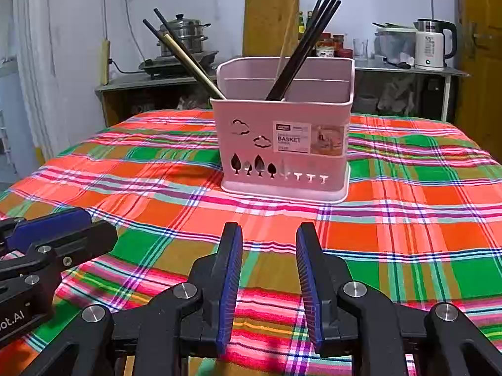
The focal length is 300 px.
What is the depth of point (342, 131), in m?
0.287
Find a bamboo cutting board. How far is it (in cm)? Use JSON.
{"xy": [269, 4], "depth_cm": 156.8}
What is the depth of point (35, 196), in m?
0.331
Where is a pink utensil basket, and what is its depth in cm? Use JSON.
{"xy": [286, 149], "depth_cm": 31.1}
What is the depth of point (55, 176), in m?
0.393
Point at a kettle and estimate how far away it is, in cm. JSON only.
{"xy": [429, 51], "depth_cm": 117.8}
